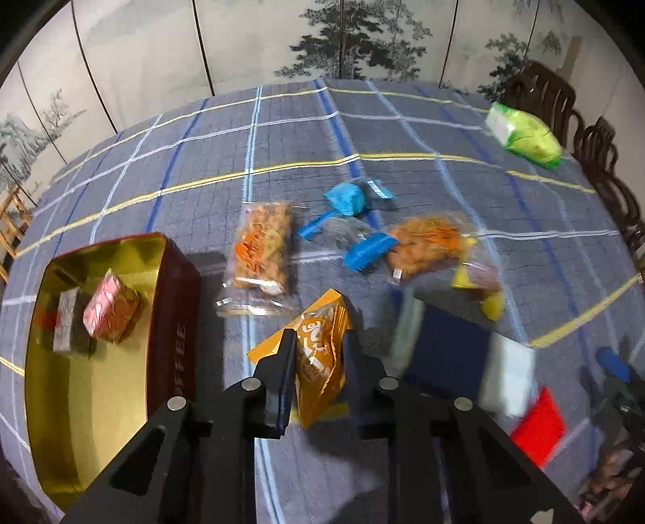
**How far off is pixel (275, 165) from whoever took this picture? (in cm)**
23.4cm

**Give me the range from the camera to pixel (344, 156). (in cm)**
24.0cm

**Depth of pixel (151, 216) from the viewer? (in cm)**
20.8cm

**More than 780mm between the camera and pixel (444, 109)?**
no

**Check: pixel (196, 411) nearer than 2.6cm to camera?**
no

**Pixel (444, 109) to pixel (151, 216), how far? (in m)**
0.471m

